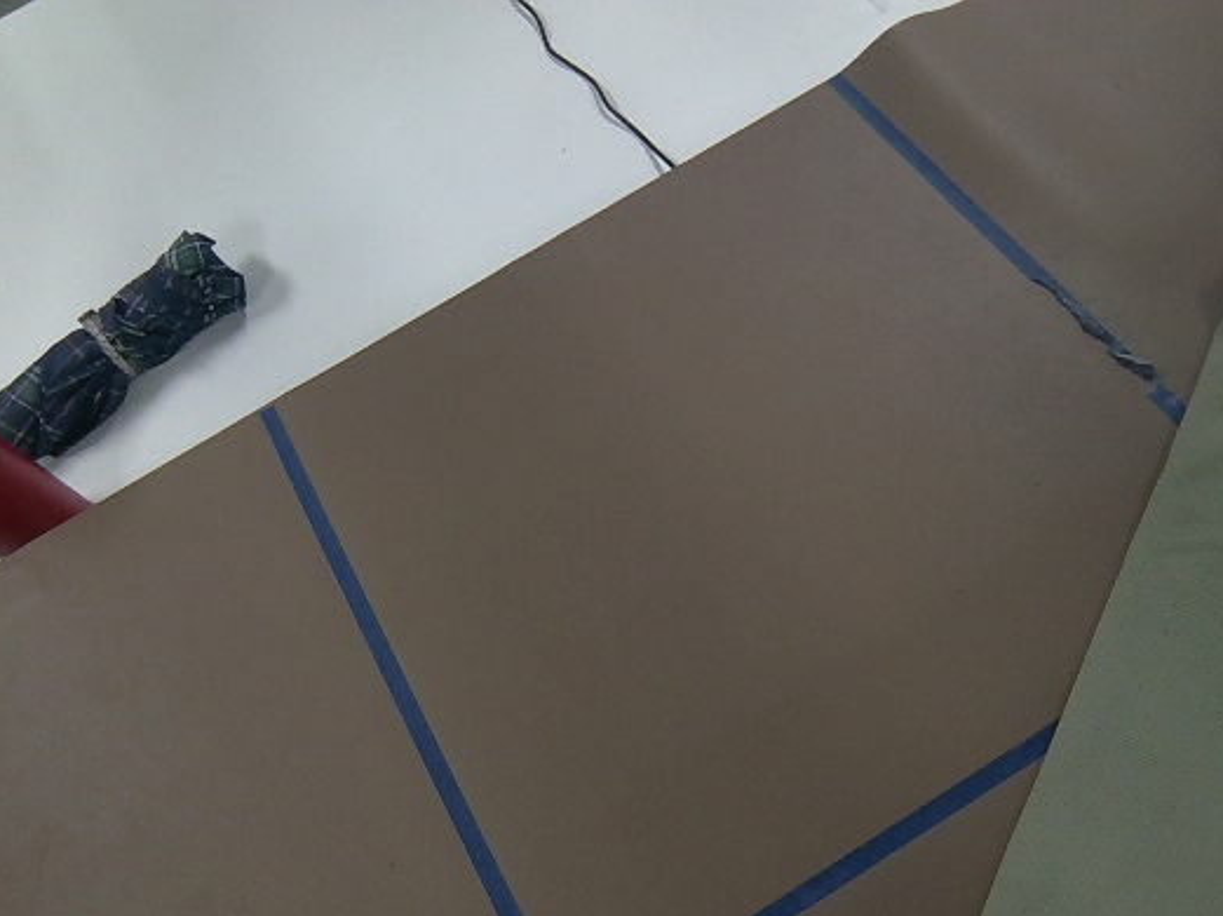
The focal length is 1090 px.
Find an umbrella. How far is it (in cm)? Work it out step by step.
Pixel: (66, 395)
Edges: (83, 315), (134, 376)
Size in the image = √((134 - 83)² + (376 - 315)²) = 80 px
Actual size ≈ 5.5 cm
Depth = focal length × actual size / size in the image = 1090 × 5.5 / 80 = 74.9 cm
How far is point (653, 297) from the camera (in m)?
0.63
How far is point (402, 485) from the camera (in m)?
0.60
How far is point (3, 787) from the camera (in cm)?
56.7
